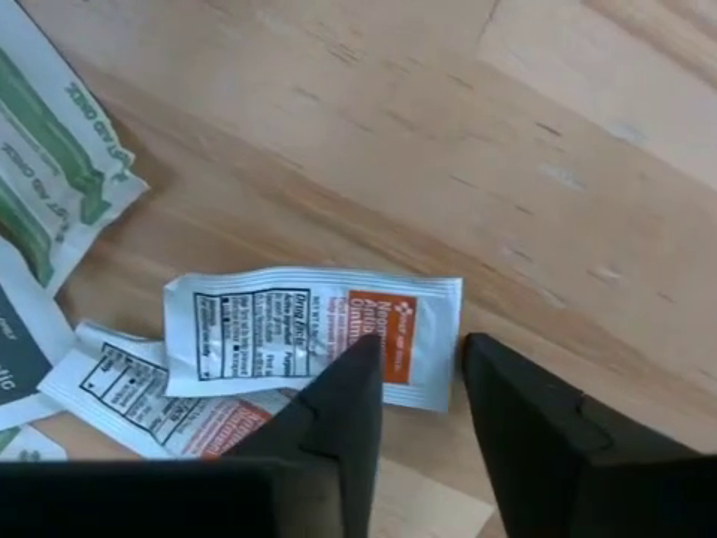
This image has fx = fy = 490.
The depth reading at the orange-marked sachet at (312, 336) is 97 millimeters.
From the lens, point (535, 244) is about 88 millimeters away.
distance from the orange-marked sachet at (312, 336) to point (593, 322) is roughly 55 millimeters
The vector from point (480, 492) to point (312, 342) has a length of 50 millimeters.
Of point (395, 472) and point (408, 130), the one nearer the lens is point (408, 130).
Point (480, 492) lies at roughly 105 millimeters from the camera.
